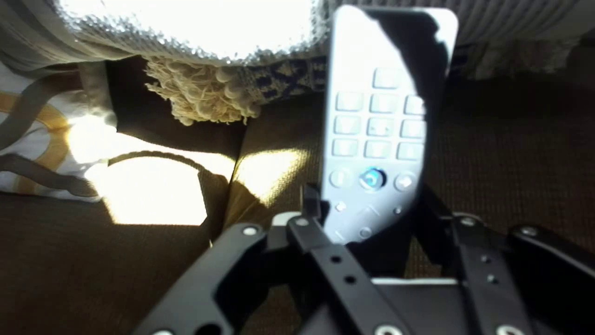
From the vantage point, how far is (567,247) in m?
0.111

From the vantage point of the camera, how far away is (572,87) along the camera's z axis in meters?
0.325

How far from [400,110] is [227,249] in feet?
0.283

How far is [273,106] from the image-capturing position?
42.9cm

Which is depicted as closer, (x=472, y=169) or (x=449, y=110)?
(x=472, y=169)

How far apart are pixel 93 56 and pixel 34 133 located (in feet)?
0.527

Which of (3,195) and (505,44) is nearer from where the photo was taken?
(505,44)

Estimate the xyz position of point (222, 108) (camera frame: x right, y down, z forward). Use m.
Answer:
(-0.090, -0.071, 0.400)

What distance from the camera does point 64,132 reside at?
388 mm

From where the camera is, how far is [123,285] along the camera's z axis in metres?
0.350

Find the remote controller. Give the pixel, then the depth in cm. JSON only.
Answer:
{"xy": [372, 130], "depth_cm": 14.0}

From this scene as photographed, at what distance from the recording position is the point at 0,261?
362 mm

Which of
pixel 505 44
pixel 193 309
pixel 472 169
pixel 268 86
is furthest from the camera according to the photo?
pixel 268 86

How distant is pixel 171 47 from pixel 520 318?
8.70 inches

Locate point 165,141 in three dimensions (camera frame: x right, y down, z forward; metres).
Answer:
(-0.175, -0.036, 0.444)

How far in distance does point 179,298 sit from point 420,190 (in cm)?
10.6

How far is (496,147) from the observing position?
298 millimetres

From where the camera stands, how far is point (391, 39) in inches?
5.08
